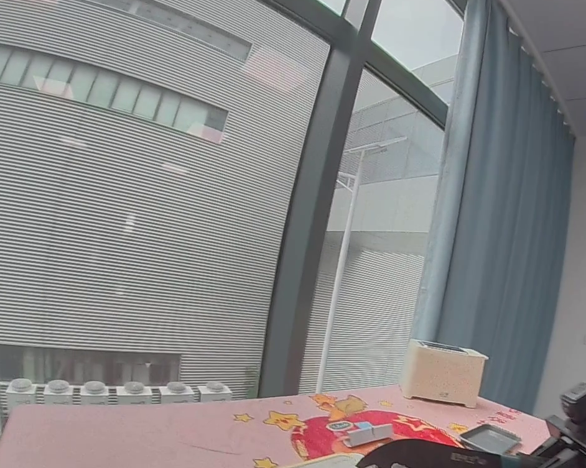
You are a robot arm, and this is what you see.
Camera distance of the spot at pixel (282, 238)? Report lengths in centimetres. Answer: 119.7
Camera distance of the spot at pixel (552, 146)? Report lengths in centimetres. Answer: 203.4
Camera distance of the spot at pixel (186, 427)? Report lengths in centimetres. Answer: 49.5
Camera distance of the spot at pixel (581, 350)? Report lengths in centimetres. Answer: 188.0
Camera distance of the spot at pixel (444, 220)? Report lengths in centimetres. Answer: 128.2
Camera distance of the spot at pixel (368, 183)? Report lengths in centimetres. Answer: 137.6
